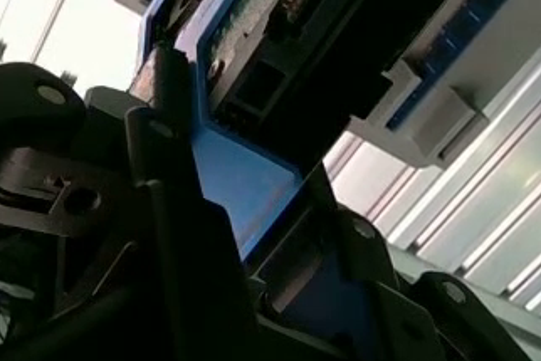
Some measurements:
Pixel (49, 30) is 0 mm above the table.
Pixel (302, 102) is 210 mm above the table.
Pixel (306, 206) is 218 mm above the table.
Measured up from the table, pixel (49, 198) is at 239 mm.
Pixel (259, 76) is 208 mm above the table.
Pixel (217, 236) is 255 mm above the table.
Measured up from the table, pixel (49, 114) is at 234 mm.
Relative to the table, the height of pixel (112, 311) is 270 mm.
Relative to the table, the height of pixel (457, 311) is 246 mm.
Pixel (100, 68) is 0 mm above the table.
